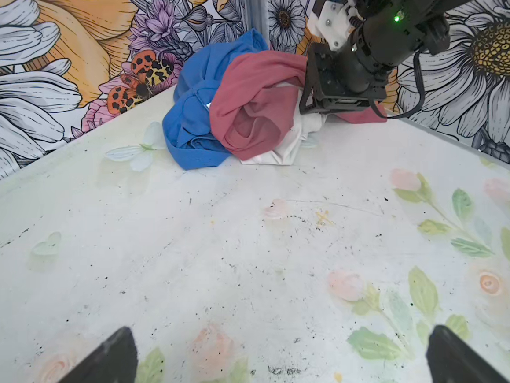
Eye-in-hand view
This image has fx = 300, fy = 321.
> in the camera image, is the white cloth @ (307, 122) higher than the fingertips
Yes.
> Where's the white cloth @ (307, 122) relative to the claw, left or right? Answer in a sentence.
With respect to the fingers, the white cloth @ (307, 122) is located on the right.
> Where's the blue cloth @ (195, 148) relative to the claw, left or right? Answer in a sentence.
With respect to the fingers, the blue cloth @ (195, 148) is located on the left.
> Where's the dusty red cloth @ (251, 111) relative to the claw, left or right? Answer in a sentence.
With respect to the fingers, the dusty red cloth @ (251, 111) is located on the left.
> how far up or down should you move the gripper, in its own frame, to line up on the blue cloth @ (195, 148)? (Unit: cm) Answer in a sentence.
For the arm to point straight at the blue cloth @ (195, 148), its up/down shift in the gripper's own frame is 7.9 cm down.
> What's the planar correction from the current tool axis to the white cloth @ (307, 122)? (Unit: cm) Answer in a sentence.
The in-plane displacement from the gripper axis to the white cloth @ (307, 122) amounts to 4.1 cm right and 5.0 cm down.
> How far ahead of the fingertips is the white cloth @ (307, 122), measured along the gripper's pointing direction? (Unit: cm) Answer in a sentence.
The approach depth from the fingertips to the white cloth @ (307, 122) is about 39.1 cm.
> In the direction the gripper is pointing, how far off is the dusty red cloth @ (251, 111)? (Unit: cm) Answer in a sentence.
Measured along the approach axis, the fingertips are short of the dusty red cloth @ (251, 111) by 38.2 cm.
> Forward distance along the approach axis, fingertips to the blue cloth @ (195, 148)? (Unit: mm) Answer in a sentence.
In the pointing direction, the distance still to close between the jaws and the blue cloth @ (195, 148) is 365 mm.
